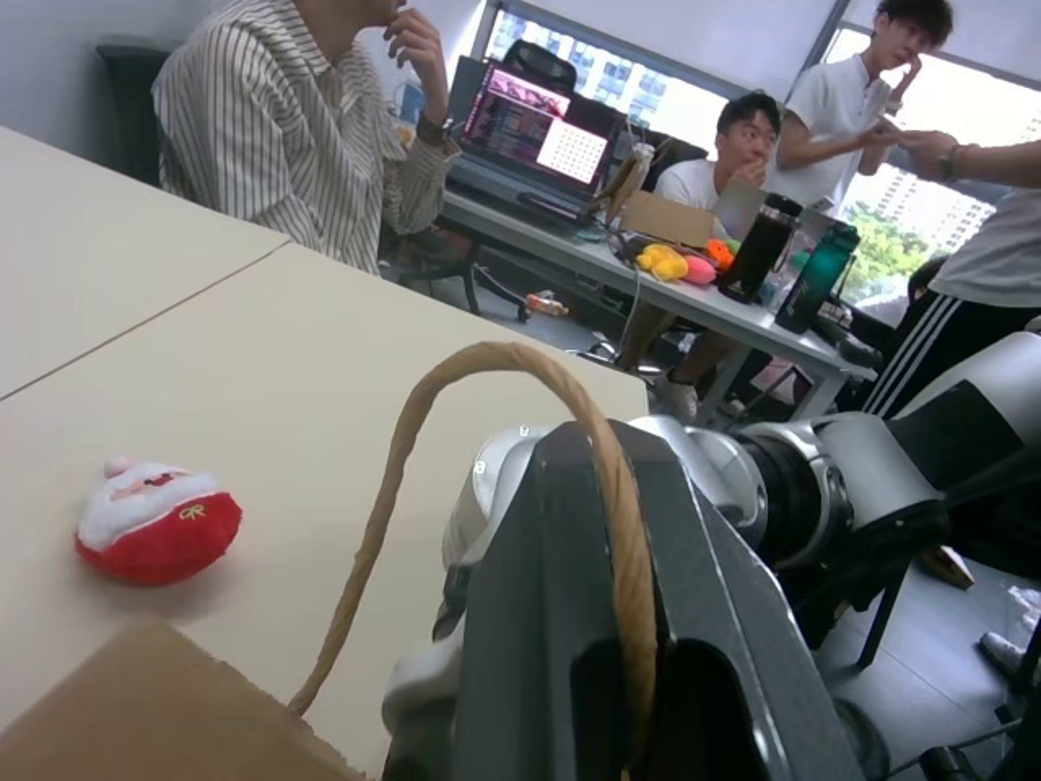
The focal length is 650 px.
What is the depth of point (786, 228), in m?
1.289
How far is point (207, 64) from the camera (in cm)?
91.9
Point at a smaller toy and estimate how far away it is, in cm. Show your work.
Location: (156, 521)
Edge pixels: (142, 583), (175, 467)
Size in pixels = √((175 - 142)² + (583 - 467)²) = 121 px
Actual size ≈ 5.6 cm
Depth = focal length × actual size / size in pixels = 650 × 5.6 / 121 = 30.1 cm
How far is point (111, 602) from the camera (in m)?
0.275
